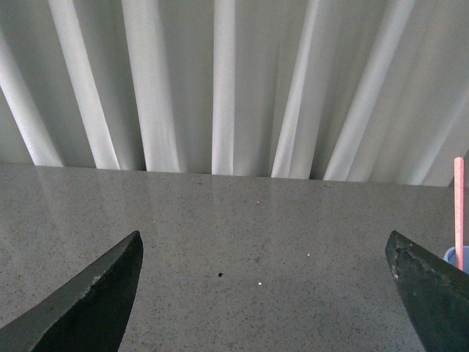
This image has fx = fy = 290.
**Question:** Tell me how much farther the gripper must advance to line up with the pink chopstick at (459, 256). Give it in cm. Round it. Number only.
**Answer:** 15

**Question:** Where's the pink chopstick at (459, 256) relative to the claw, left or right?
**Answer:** right

